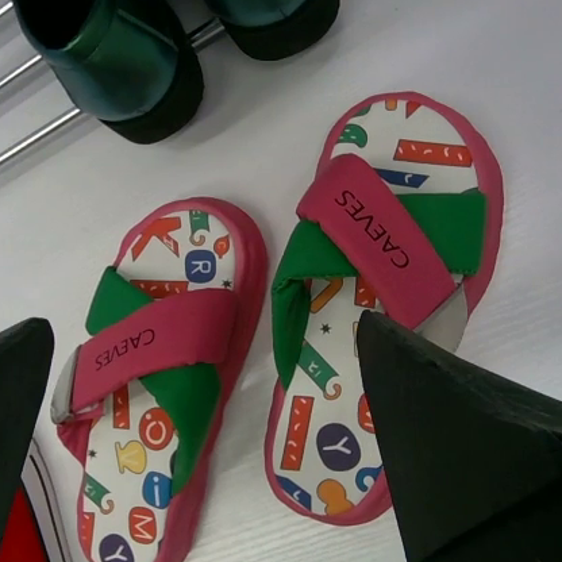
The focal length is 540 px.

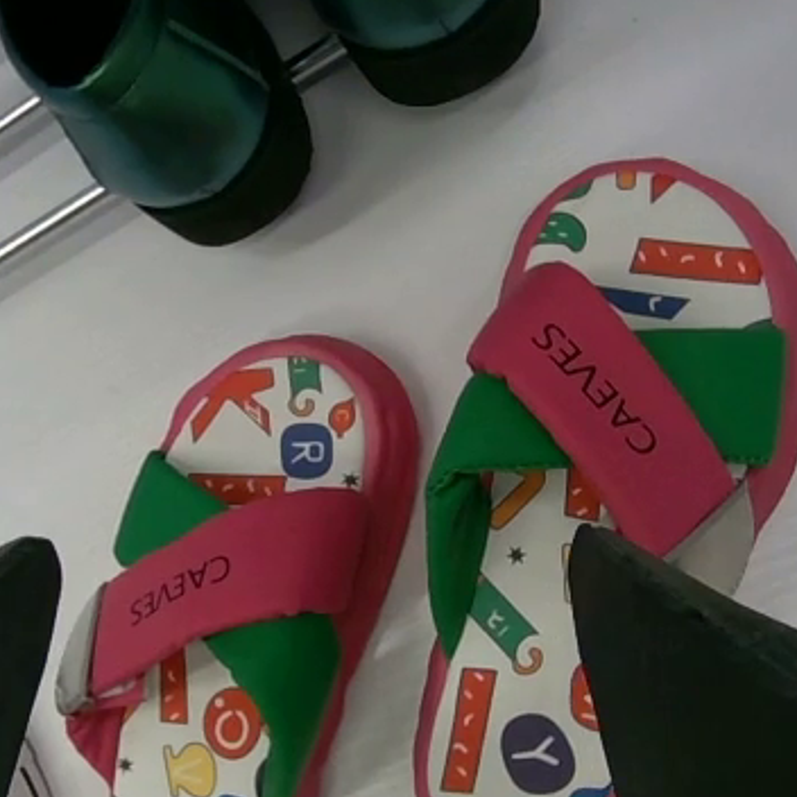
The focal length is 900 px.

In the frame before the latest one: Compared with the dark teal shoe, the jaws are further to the right in the image.
